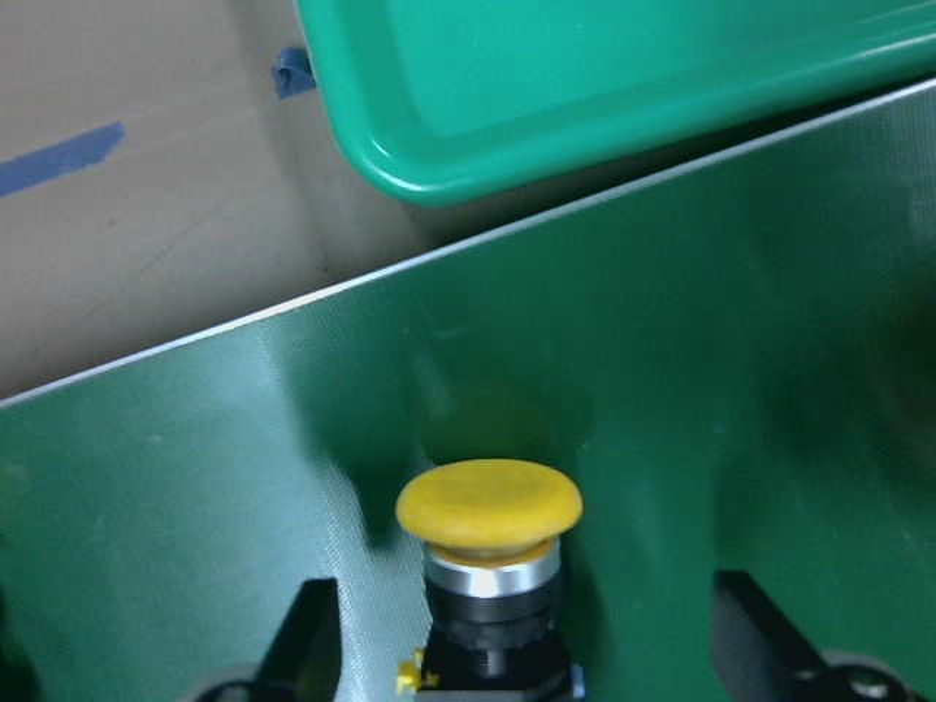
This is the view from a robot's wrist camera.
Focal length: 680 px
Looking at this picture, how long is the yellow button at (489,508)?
About 39 millimetres.
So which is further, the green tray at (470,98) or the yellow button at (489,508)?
The green tray.
